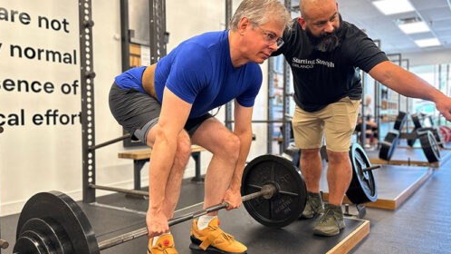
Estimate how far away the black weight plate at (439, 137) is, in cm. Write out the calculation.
Opposite edges: (435, 128), (443, 147)
Real size ≈ 38.0 cm
Size in pixels = √((443 − 435)² + (147 − 128)²) = 21 px
Focal length ≈ 370 px
Distance from the camera = focal length × real size ÷ size in pixels = 370 × 38.0 ÷ 21 = 669.5 cm
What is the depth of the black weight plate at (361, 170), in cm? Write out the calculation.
Opposite edges: (357, 143), (356, 205)
Real size ≈ 37.6 cm
Size in pixels = √((357 − 356)² + (205 − 143)²) = 62 px
Distance from the camera = focal length × real size ÷ size in pixels = 370 × 37.6 ÷ 62 = 224.4 cm
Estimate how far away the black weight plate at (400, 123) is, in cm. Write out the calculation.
Opposite edges: (404, 111), (396, 131)
Real size ≈ 29.3 cm
Size in pixels = √((404 − 396)² + (131 − 111)²) = 22 px
Distance from the camera = focal length × real size ÷ size in pixels = 370 × 29.3 ÷ 22 = 492.8 cm
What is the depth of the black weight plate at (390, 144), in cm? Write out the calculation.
Opposite edges: (395, 130), (381, 159)
Real size ≈ 39.3 cm
Size in pixels = √((395 − 381)² + (159 − 130)²) = 32 px
Distance from the camera = focal length × real size ÷ size in pixels = 370 × 39.3 ÷ 32 = 454.4 cm
